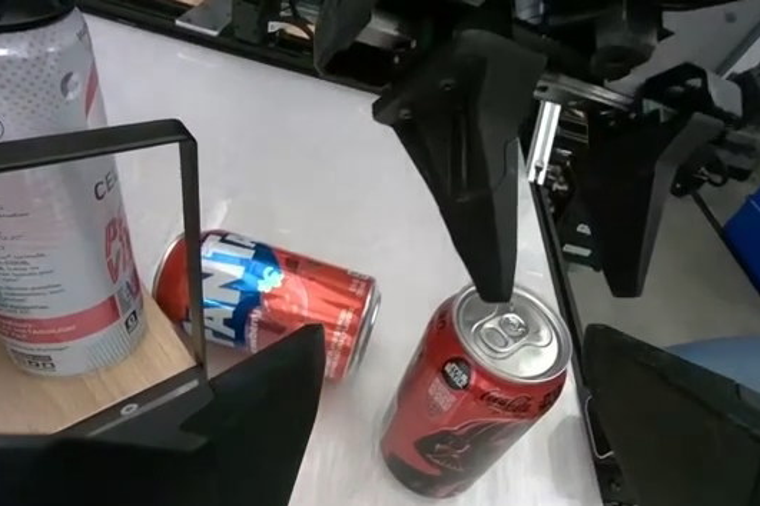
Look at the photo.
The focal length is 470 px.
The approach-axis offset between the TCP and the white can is 4.7 centimetres.
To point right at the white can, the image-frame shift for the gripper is up.
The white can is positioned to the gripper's left.
